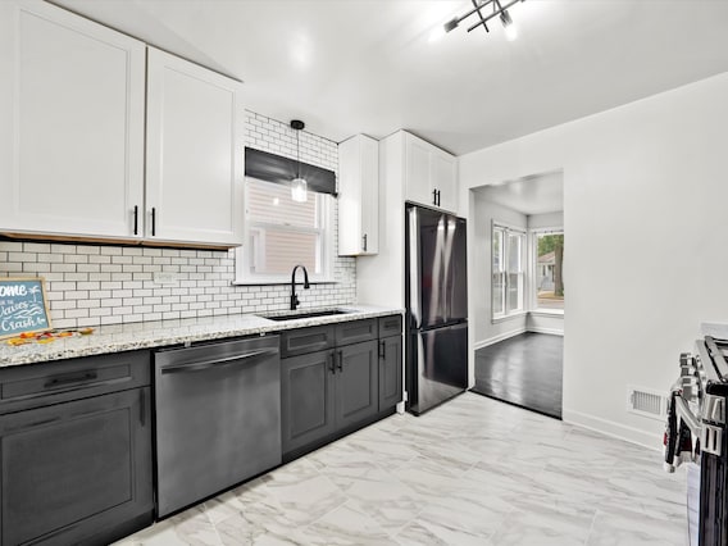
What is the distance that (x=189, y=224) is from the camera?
2.04m

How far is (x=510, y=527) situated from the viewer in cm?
169

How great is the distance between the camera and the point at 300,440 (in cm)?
226

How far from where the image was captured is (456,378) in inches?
136

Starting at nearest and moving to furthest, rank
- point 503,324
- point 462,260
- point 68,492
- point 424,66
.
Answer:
point 68,492, point 424,66, point 462,260, point 503,324

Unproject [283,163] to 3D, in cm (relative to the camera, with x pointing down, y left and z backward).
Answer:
(-96, 70, -287)

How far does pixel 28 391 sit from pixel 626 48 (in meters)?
3.49

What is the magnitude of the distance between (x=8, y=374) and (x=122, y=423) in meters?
0.48

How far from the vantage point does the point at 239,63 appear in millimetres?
2092

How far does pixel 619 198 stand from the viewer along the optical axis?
8.79ft

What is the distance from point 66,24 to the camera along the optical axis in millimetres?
1633

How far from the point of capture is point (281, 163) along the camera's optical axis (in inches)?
112

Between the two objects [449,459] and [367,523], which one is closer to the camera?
[367,523]

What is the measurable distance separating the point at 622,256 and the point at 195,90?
3.34 meters

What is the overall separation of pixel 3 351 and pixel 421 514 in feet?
6.82

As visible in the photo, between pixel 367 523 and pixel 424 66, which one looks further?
pixel 424 66

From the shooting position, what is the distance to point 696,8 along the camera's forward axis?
169cm

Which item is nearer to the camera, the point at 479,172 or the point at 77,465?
the point at 77,465

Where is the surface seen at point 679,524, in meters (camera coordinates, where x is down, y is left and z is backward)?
(1.27, -1.59, -1.69)

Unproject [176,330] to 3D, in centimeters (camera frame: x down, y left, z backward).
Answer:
(33, 107, -187)

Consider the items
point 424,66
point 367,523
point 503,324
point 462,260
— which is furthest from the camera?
point 503,324

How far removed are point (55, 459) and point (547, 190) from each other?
18.9ft

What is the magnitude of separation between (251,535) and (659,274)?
3161 mm
